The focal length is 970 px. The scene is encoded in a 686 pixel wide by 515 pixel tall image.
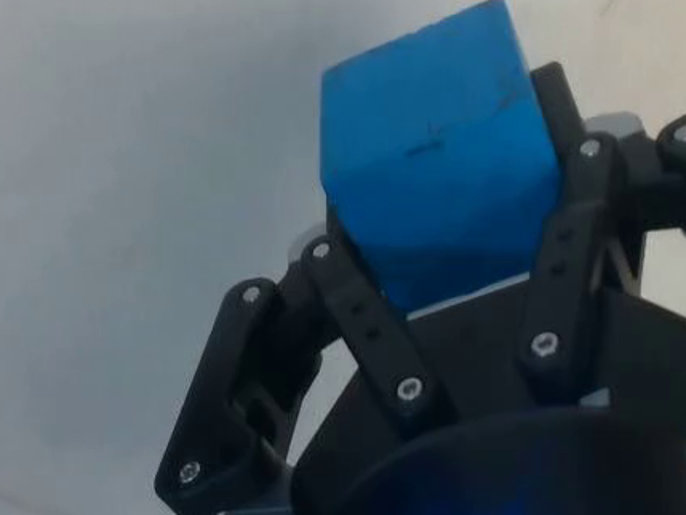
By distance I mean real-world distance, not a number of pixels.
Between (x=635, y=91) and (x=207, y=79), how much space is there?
15.7 centimetres

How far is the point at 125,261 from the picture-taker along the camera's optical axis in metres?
0.423

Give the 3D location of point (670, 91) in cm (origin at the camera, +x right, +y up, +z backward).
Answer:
(11.8, 6.0, -35.6)

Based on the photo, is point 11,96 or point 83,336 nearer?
point 11,96

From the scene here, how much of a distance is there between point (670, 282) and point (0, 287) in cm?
29.2

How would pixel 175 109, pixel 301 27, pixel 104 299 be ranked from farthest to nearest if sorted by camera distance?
pixel 104 299, pixel 175 109, pixel 301 27

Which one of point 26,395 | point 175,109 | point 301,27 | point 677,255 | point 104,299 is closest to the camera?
point 301,27

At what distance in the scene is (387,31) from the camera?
1.142 feet

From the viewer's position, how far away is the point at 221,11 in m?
0.348

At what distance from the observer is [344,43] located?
35.2 cm

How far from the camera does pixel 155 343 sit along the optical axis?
0.453 m

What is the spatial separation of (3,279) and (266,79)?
0.160 meters

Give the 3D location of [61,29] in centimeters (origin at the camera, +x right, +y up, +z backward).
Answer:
(-10.2, 8.2, -35.6)

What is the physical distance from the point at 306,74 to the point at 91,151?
0.308ft

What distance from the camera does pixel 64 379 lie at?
47.2 cm

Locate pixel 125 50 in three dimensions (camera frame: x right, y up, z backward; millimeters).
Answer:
(-80, 76, -360)

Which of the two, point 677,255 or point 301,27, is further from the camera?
point 677,255

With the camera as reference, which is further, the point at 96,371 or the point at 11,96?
the point at 96,371

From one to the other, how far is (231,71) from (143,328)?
0.142 meters

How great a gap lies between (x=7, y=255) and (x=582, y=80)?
0.251 metres

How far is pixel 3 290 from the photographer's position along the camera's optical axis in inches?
17.24

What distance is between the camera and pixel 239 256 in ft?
1.370

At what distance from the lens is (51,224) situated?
1.354 ft
